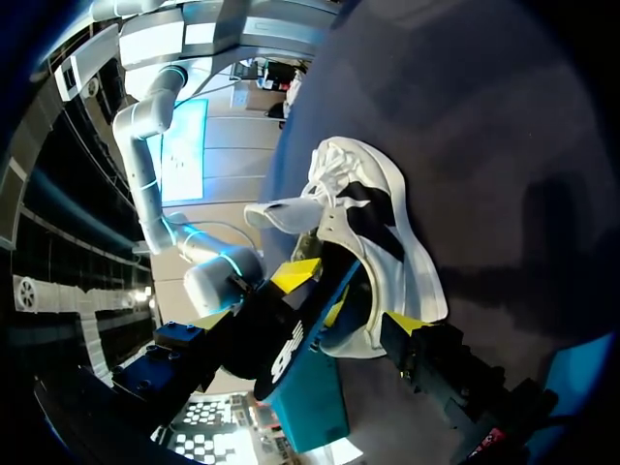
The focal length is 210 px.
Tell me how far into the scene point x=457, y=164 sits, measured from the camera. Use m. 0.145 metres
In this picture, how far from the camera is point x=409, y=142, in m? 0.196 metres
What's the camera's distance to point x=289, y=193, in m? 0.598 metres
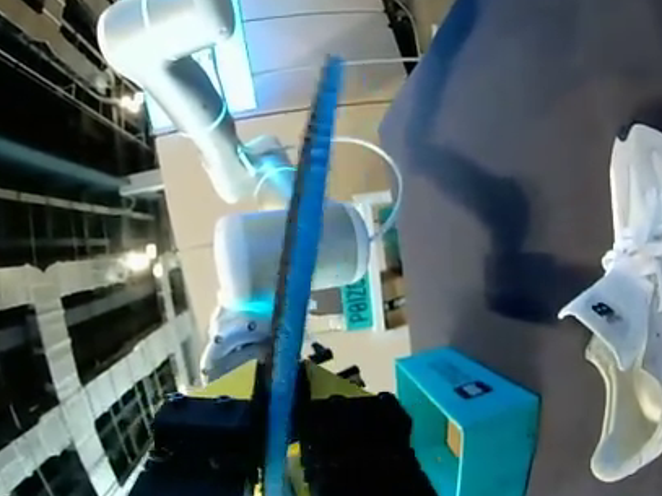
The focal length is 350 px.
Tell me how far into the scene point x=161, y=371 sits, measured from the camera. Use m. 6.474 metres
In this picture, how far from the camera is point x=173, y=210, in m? 2.145 metres
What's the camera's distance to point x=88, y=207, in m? 4.967 metres
